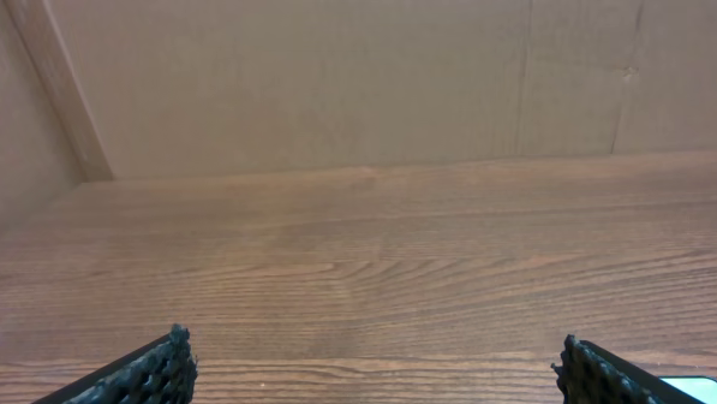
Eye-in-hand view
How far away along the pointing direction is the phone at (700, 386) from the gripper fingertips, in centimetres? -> ~6.6cm
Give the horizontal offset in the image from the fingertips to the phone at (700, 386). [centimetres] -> right 16.1cm
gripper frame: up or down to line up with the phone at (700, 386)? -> down
